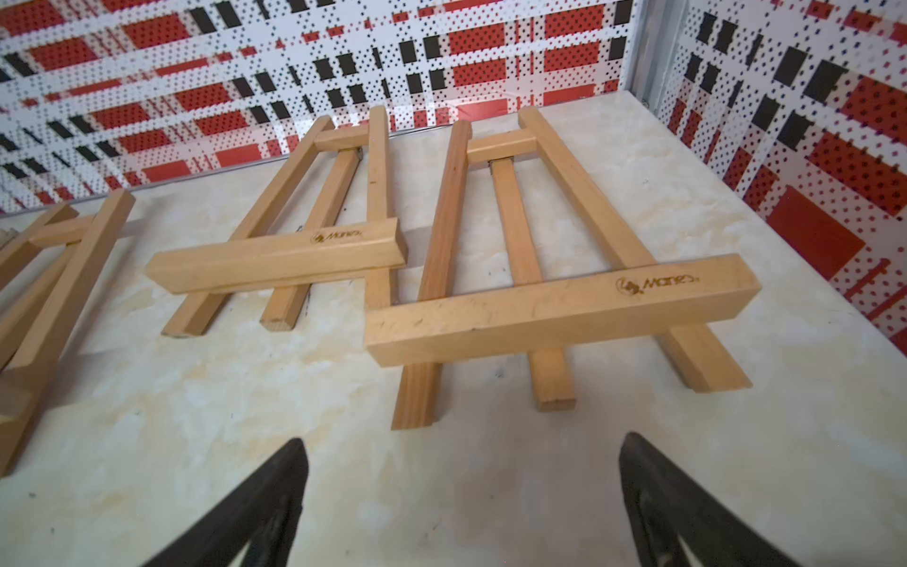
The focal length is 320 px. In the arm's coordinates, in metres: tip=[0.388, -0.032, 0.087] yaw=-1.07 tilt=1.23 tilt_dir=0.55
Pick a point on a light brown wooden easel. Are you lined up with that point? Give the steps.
Light brown wooden easel: at (663, 300)
Going straight down, the gripper lands at: (480, 514)
Error right in the image ≈ 0.093 m
Error up in the image ≈ 0.068 m
Image right, in the arm's axes = (cos(yaw), sin(yaw)) = (cos(-1.07), sin(-1.07)) = (0.480, -0.877)
Image up, in the arm's axes = (-sin(yaw), cos(yaw)) = (0.877, 0.480)
Move = error right · image right + error up · image up = 0.093 · (0.480, -0.877) + 0.068 · (0.877, 0.480) = (0.104, -0.049) m
New position = tip + move = (0.388, -0.032) + (0.104, -0.049) = (0.492, -0.081) m
Length of the move = √(0.104² + (-0.049)²) = 0.115 m
Lined up (within 0.02 m)? 0.115 ≥ 0.02, so no
